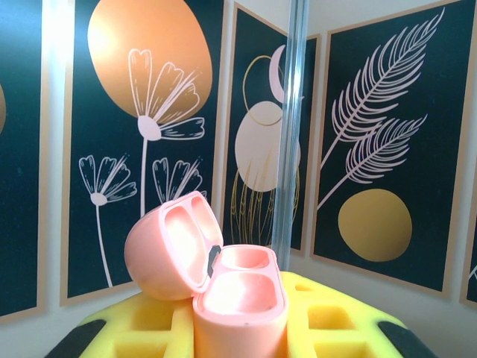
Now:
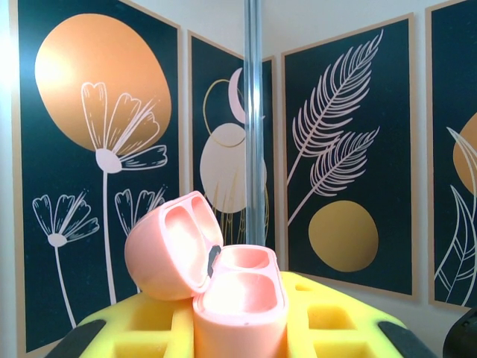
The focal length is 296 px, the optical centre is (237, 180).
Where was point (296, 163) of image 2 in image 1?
[332, 147]
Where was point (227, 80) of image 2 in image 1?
[269, 57]
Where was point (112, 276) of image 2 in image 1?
hidden
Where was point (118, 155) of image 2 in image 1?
[159, 123]
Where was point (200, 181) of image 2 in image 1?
[234, 157]
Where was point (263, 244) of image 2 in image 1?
[290, 225]
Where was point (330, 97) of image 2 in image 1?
[376, 80]
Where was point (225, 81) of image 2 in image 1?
[267, 58]
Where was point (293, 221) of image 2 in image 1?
[323, 205]
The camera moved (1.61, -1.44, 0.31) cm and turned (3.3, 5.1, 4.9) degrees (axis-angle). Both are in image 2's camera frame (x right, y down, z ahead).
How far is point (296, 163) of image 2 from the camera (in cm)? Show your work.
In image 1: (332, 147)
Lens distortion: small
Corrected for the turn = (332, 147) rotated by (-3.3, -5.1, -4.9) degrees = (301, 158)
Shift in x = 301 - 296 = 5 px, too small to triangulate
Depth ≈ 81.8 cm
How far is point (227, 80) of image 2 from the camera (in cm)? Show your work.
In image 1: (269, 57)
Lens distortion: small
Corrected for the turn = (269, 57) rotated by (-3.3, -5.1, -4.9) degrees = (233, 76)
Shift in x = 233 - 227 = 6 px, too small to triangulate
Depth ≈ 82.3 cm
